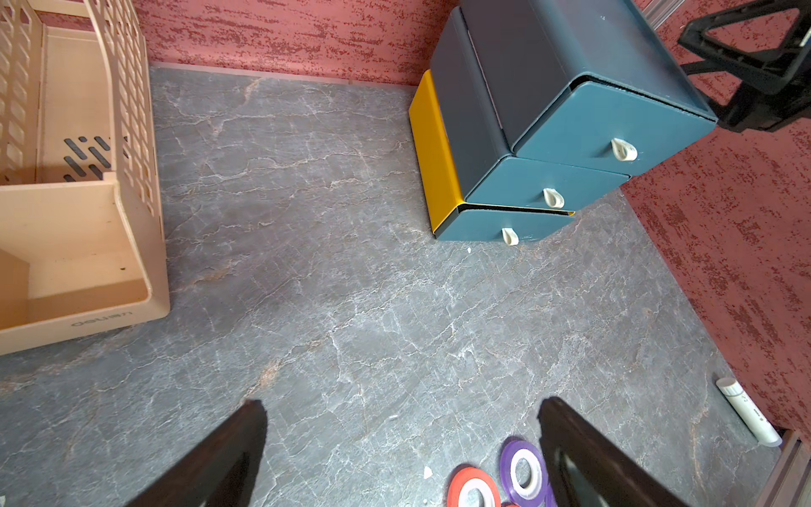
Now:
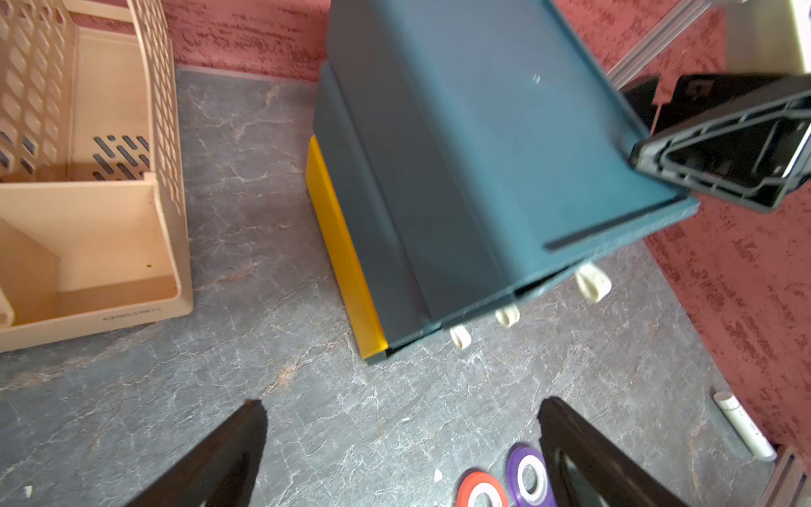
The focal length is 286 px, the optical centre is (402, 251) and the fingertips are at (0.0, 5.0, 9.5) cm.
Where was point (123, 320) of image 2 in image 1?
[95, 326]
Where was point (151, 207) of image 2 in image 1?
[113, 208]
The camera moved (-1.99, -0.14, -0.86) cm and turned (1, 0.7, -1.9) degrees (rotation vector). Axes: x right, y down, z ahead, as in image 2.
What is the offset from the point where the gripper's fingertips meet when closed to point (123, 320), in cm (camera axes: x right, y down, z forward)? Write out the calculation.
In image 1: (95, 326)
Lens distortion: small
Without the rotation = (95, 326) rotated by (-1, -0.7, 1.9) degrees = (84, 322)
Disparity in x = 84 − 123 = -39 px
Pixels from centre = 84 − 402 = -318 px
Depth = (focal length × move right − pixels from centre × move ahead) ÷ disparity = (286 × (-1.99) − (-318) × (-0.86)) ÷ (-39) = (-569.14 − 273.48) ÷ (-39) = -842.62 ÷ (-39) = 21.6 cm
Right of the camera ≈ -21.2 cm
Down from the camera ≈ 4.9 cm
From the fingertips = (right, down, depth) − fingertips = (-21.2, 4.9, 21.6) − (0.0, 5.0, 9.5) = (-21.2, -0.1, 12.1) cm
If I closed now, would that point be between the fingertips? no
